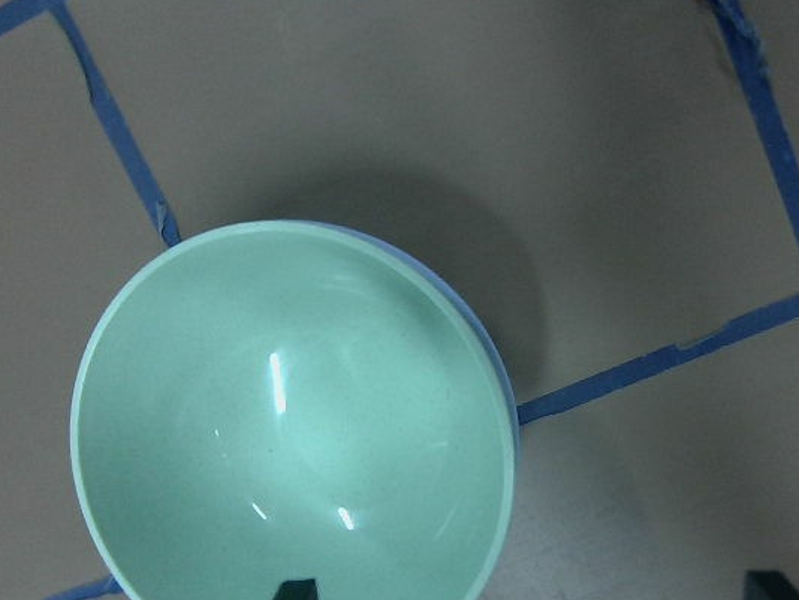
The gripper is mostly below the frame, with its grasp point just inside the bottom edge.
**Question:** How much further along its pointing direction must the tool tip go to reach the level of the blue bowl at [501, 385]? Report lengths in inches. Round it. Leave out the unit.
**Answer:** 3

